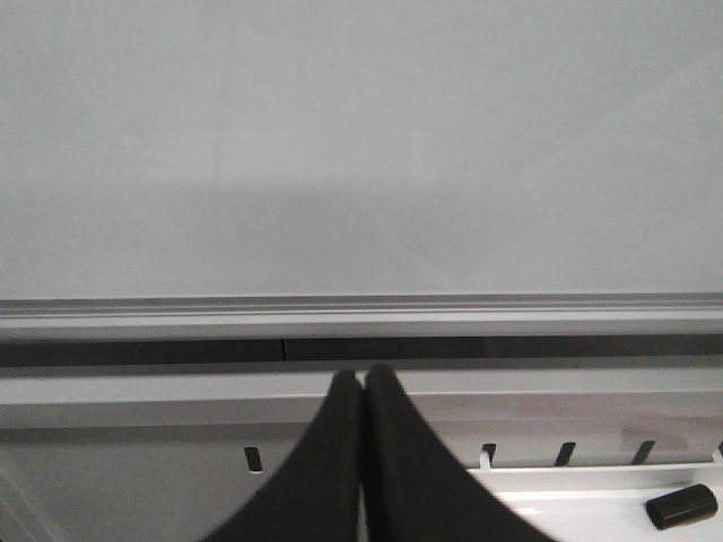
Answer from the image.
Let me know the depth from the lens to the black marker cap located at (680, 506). 0.277 meters
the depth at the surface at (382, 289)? 0.232 meters
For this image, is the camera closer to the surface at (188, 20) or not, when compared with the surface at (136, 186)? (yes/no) yes
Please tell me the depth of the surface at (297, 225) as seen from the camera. 0.210 meters
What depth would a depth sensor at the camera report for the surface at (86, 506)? 0.324 meters
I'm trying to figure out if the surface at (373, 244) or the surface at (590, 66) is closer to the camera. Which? the surface at (590, 66)
